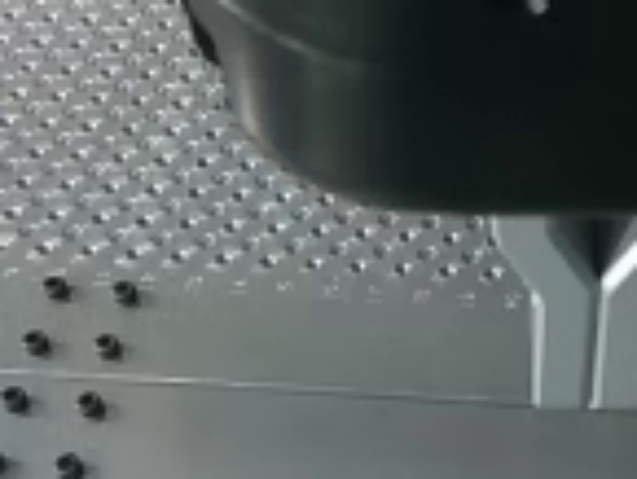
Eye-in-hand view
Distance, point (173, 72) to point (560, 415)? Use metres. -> 0.281 metres
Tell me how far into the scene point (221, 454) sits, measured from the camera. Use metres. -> 0.530 metres
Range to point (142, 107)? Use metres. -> 0.676 metres
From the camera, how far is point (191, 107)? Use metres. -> 0.673 metres
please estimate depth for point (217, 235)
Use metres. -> 0.612 metres
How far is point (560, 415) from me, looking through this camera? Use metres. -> 0.529 metres
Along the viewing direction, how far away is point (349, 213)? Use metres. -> 0.617 metres
